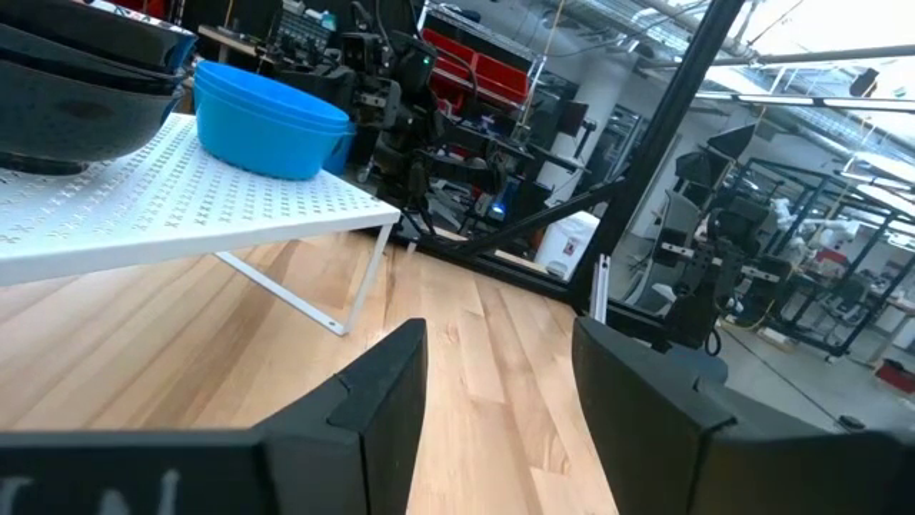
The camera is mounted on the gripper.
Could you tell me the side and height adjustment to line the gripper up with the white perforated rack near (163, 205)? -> 170 millimeters to the left and 0 millimeters up
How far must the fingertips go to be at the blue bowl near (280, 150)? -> Around 286 millimeters
